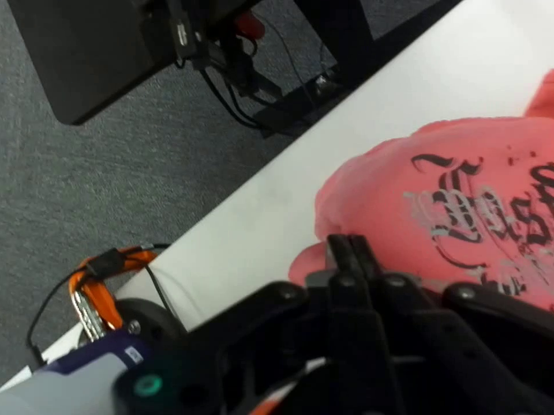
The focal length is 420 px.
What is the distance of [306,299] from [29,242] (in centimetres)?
158.3

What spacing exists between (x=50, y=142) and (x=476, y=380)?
1555mm

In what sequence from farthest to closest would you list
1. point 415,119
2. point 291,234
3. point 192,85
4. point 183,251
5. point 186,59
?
point 192,85
point 183,251
point 291,234
point 415,119
point 186,59

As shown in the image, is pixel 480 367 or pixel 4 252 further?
pixel 4 252

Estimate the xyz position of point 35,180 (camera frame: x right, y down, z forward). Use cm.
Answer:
(-82.1, -9.3, 142.1)

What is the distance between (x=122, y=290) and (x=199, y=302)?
9.7 cm

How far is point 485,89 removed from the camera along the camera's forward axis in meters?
0.347

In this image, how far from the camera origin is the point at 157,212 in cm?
129.6

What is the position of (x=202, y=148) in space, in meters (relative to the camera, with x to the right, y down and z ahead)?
(-0.219, -0.172, 1.235)

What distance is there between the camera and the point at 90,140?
4.409ft

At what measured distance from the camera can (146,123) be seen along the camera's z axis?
1.277 metres

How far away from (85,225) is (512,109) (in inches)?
51.75

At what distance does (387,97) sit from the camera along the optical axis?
37.3cm

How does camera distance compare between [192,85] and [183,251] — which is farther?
[192,85]

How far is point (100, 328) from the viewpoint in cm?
43.4

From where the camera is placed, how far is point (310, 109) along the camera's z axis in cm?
109.1

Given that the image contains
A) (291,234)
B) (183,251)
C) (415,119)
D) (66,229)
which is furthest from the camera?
(66,229)

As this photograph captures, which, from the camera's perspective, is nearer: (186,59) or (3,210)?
(186,59)

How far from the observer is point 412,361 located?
9.8cm

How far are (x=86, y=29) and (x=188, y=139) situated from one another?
0.832m

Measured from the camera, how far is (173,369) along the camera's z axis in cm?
9.0

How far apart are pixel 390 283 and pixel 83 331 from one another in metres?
0.445

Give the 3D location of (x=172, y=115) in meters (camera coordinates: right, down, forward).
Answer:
(-0.311, -0.273, 1.248)
